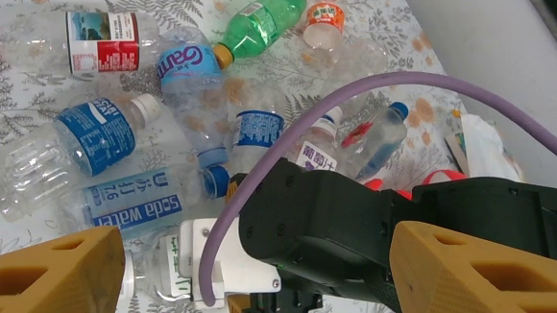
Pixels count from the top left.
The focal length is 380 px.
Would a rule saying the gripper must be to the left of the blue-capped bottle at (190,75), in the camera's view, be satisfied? No
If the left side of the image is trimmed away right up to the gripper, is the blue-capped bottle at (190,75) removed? Yes
